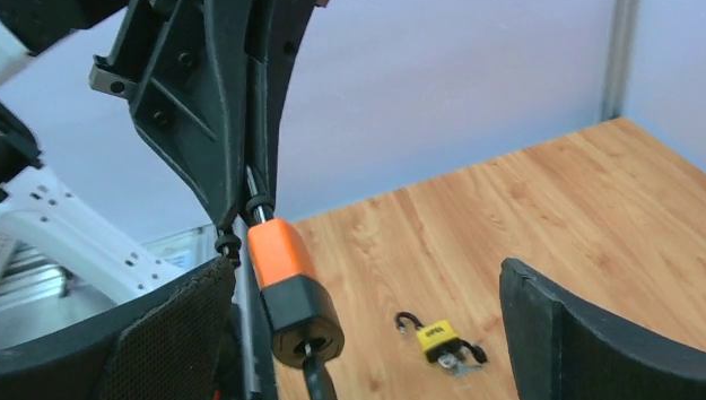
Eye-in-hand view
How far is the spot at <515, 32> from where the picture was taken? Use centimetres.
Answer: I'd say 78.6 centimetres.
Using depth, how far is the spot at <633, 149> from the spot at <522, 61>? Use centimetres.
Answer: Roughly 24.4 centimetres.
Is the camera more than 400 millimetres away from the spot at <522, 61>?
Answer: Yep
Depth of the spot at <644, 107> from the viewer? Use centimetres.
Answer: Close to 83.1 centimetres.
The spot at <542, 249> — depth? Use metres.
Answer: Maybe 0.682 metres.
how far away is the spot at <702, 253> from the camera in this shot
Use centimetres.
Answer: It's roughly 61.4 centimetres from the lens.
